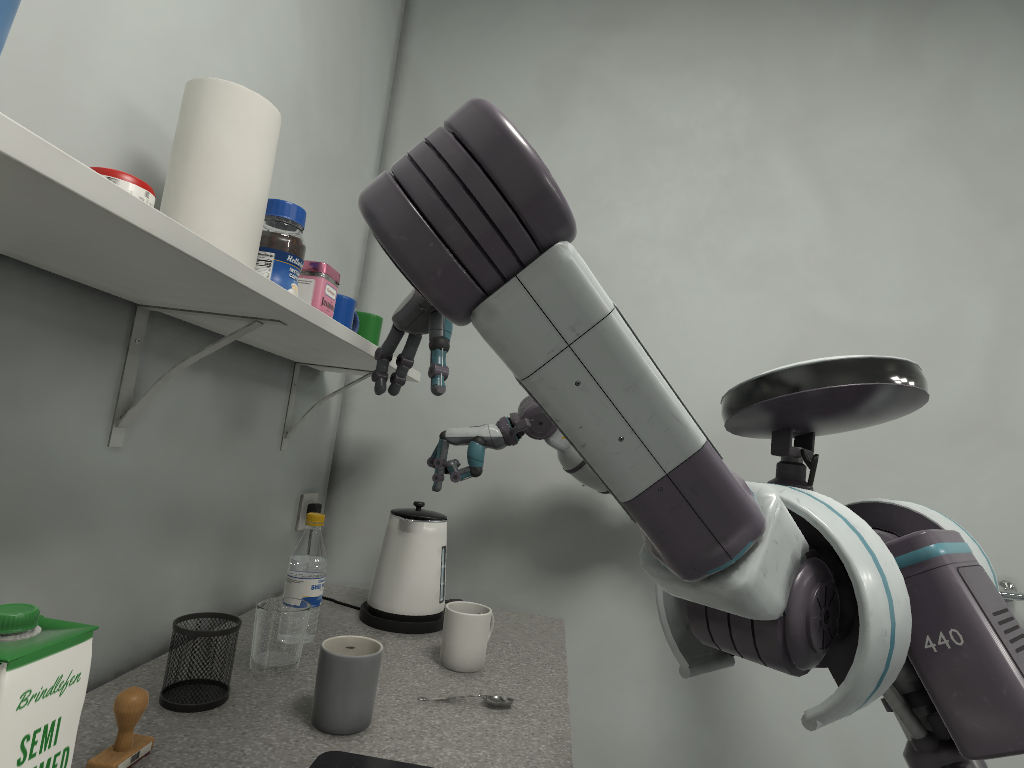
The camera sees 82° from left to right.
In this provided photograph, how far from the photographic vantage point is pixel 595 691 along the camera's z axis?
55.71 inches

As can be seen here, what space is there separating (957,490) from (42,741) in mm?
1707

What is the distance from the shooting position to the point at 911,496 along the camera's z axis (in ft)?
4.650

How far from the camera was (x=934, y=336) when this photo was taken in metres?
1.458

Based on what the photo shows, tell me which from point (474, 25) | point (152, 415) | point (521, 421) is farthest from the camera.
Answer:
point (474, 25)

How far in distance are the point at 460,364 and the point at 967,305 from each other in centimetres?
126.5

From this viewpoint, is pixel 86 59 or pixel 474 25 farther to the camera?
pixel 474 25

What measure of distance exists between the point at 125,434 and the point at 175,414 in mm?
100

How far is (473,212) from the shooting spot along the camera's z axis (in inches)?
13.90

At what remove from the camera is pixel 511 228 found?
36.2 centimetres

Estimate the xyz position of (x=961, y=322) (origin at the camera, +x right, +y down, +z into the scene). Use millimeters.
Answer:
(1104, -151, 1458)

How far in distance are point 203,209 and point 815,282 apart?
4.550 feet

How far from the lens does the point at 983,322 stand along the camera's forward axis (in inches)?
57.25

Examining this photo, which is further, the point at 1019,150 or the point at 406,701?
the point at 1019,150

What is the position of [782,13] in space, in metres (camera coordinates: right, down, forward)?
(0.724, -0.991, 1.588)

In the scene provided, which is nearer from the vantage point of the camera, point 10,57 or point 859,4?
point 10,57

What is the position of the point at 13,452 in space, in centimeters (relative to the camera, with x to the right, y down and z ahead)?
(-52.7, 7.2, 62.7)

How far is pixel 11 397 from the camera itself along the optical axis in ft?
2.026

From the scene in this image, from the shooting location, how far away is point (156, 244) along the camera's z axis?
0.479 m

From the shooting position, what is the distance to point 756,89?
1568mm

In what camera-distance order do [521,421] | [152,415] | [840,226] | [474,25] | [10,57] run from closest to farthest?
[10,57]
[152,415]
[521,421]
[840,226]
[474,25]

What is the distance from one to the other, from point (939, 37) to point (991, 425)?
101.2 centimetres

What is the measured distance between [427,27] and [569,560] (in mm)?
1491
